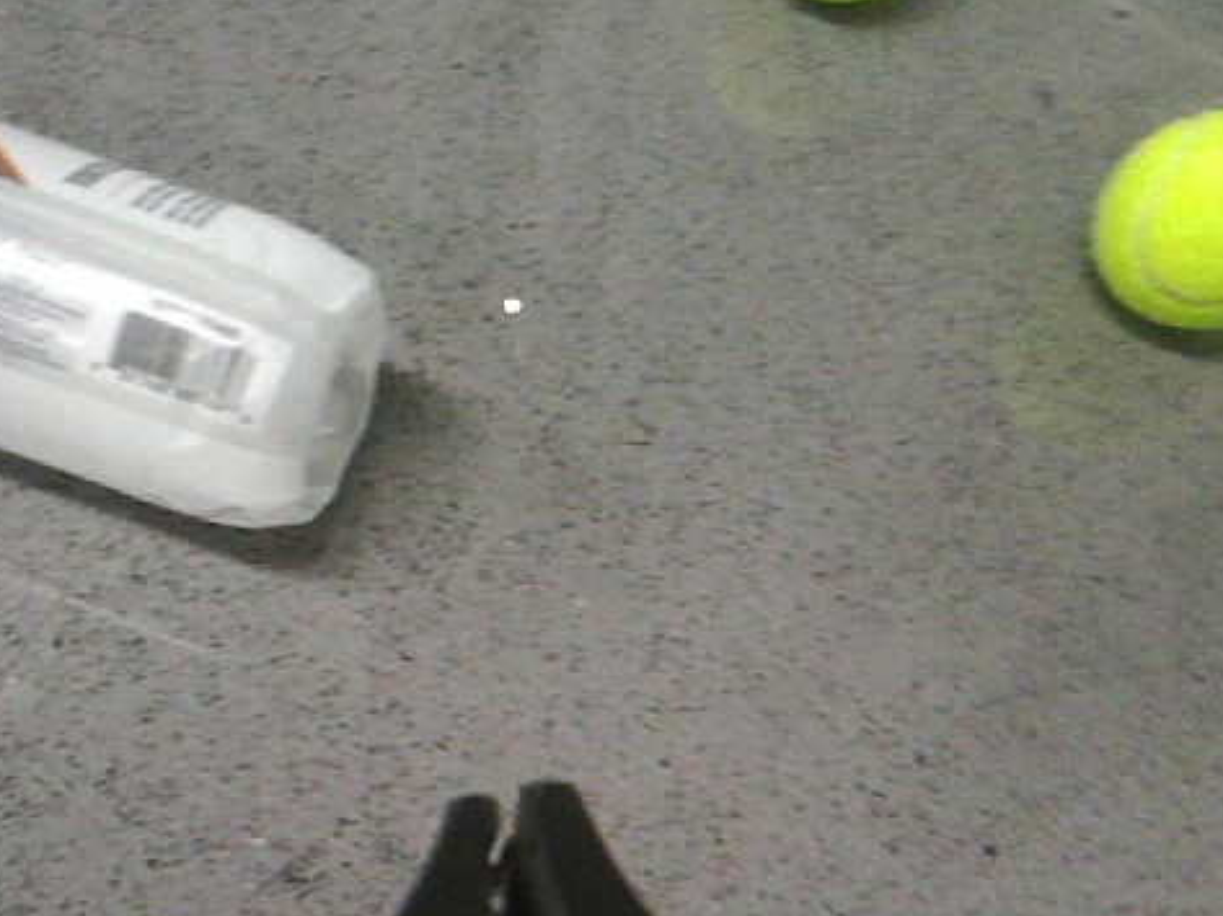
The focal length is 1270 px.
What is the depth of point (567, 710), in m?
0.32
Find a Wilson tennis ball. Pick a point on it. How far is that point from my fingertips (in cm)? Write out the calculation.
Where the fingertips would meet: pixel (543, 889), depth ~ 11.7 cm
Wilson tennis ball: pixel (1219, 218), depth ~ 38.3 cm
Forward = object depth - fingertip depth = 38.3 - 11.7 = 26.6 cm
Right of the fingertips ~ 20.8 cm
Down from the fingertips ~ -12.7 cm
Distance = sqrt(forward**2 + right**2 + down**2) = sqrt(26.6**2 + 20.8**2 + (-12.7)**2) = 36.1 cm
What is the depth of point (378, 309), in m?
0.31
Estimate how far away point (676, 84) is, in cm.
45.3
